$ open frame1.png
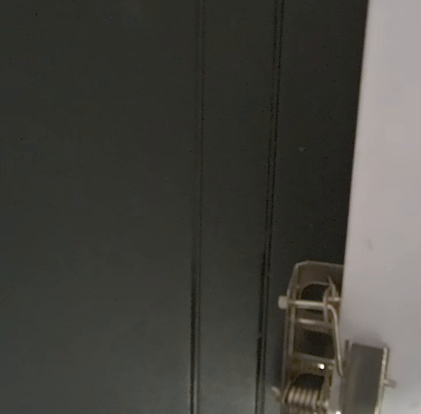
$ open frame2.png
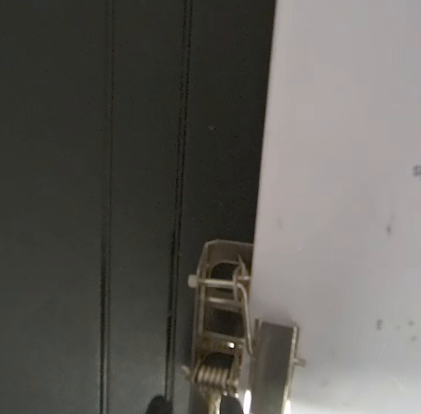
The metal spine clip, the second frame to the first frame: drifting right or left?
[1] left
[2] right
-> 2
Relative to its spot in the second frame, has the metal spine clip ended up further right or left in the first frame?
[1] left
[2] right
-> 2
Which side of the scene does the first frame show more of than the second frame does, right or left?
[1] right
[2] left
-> 2
